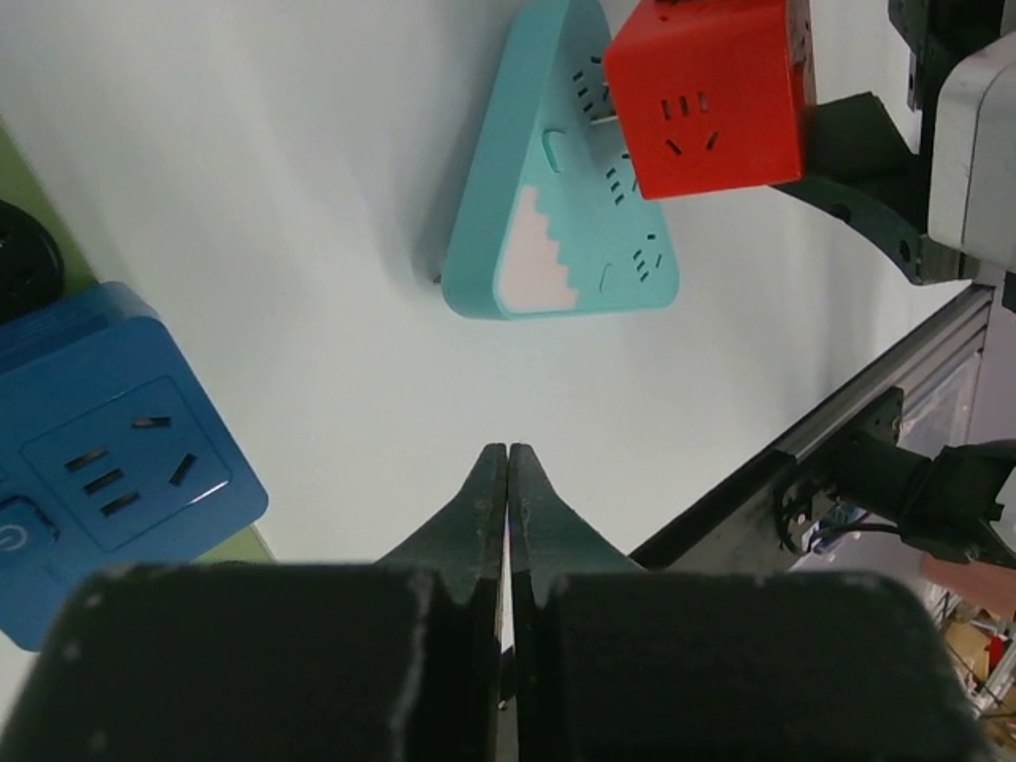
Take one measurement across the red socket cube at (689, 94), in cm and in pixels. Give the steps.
Real size ≈ 5.9 cm
Edges: (615, 105), (800, 80)
Apparent size = √((800 - 615)² + (105 - 80)²) = 187 px
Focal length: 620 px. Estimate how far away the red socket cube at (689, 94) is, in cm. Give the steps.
Depth = focal length × real size / apparent size = 620 × 5.9 / 187 = 19.6 cm
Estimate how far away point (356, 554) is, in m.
0.284
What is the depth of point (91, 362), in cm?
12.9
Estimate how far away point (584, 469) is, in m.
0.361
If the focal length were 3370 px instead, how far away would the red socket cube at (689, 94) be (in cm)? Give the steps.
Depth = focal length × real size / apparent size = 3370 × 5.9 / 187 = 106.3 cm
